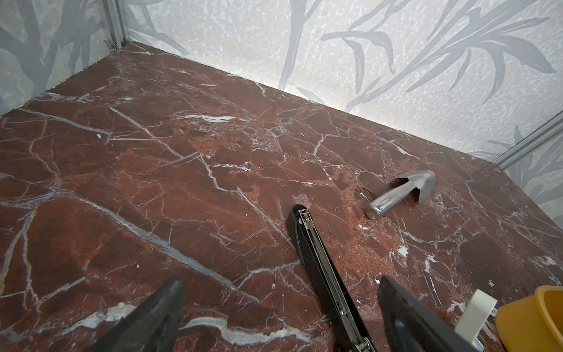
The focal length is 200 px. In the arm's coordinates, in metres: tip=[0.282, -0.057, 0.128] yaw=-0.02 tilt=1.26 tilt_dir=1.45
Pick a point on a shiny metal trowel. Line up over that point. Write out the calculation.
Shiny metal trowel: pixel (421, 179)
Where the gripper would land: (237, 334)
Gap right in the image ~ 0.322 m
Gap up in the image ~ 0.237 m
Image right, in the arm's axes = (cos(yaw), sin(yaw)) = (cos(-0.02), sin(-0.02)) = (1.000, -0.020)
Image up, in the arm's axes = (-sin(yaw), cos(yaw)) = (0.020, 1.000)
Move = gap right * image right + gap up * image up = 0.322 * (1.000, -0.020) + 0.237 * (0.020, 1.000) = (0.327, 0.231) m
Goal = tip + move = (0.282, -0.057) + (0.327, 0.231) = (0.609, 0.174) m
Distance to move = sqrt(0.327**2 + 0.231**2) = 0.400 m
Already lined up (within 0.02 m)? 0.400 >= 0.02, so no
